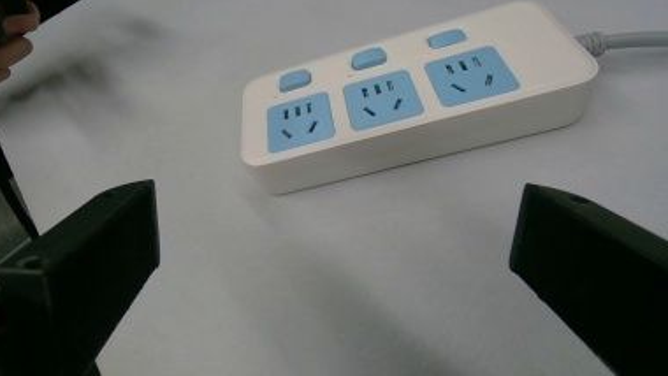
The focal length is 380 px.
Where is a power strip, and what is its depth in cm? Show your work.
Location: (475, 81)
Edges: (243, 138), (586, 52)
Size in pixels = sqrt((586 - 243)^2 + (138 - 52)^2) = 354 px
Actual size: about 16.4 cm
Depth = focal length * actual size / size in pixels = 380 * 16.4 / 354 = 17.6 cm
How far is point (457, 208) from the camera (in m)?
0.173
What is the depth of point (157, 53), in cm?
35.4
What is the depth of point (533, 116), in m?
0.172
